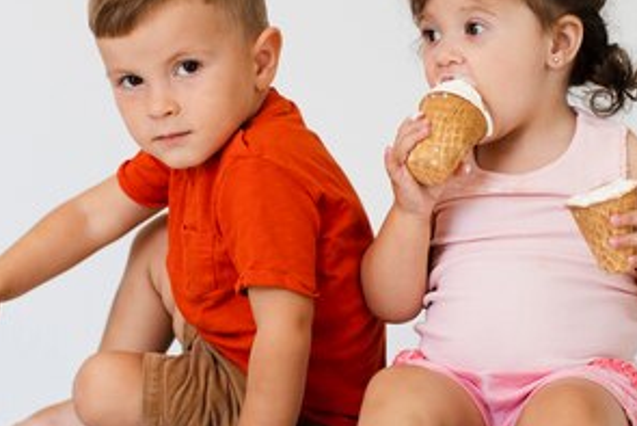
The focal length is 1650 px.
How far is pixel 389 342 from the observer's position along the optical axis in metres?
2.42

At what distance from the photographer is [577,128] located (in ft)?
4.94

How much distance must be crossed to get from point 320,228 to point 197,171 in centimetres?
13

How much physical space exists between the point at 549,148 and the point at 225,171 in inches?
11.7

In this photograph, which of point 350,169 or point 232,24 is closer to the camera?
point 232,24

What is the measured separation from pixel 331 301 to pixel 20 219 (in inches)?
41.0

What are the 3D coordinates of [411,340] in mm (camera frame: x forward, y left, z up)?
(2382, -134, -184)

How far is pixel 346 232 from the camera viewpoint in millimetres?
1470

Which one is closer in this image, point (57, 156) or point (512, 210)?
point (512, 210)

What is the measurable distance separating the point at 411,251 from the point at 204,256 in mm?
182

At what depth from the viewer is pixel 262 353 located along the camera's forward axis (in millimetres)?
1351

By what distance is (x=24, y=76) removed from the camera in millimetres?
2405

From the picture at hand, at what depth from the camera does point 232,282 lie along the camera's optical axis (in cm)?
145

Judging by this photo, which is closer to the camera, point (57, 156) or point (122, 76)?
point (122, 76)

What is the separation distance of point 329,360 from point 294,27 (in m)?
1.00

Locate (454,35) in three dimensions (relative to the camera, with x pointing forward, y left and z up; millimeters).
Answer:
(1464, -120, 157)

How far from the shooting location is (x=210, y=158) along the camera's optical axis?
1.49 m

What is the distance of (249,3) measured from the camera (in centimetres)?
149

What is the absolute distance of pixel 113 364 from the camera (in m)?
1.44

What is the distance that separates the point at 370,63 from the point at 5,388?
0.72m

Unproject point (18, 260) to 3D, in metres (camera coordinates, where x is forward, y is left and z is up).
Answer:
(1.60, 0.29, -0.05)
